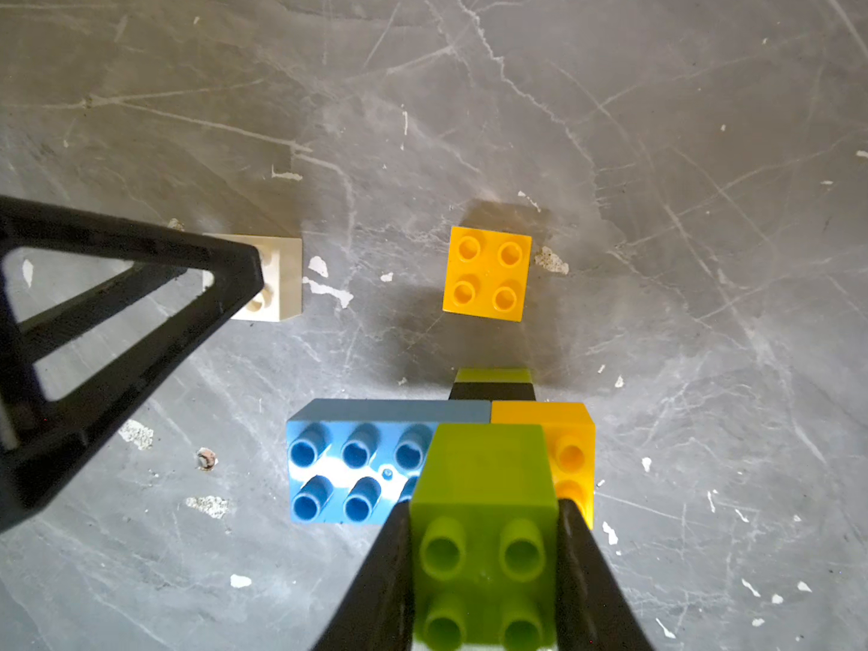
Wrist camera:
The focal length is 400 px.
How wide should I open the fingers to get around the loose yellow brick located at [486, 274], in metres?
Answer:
0.028 metres
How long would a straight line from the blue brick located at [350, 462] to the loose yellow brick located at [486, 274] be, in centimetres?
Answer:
6.9 centimetres
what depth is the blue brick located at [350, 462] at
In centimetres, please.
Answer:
11.7 centimetres
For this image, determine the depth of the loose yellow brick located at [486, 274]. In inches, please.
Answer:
5.5 inches
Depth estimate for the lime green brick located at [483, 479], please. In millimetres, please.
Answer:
85 millimetres
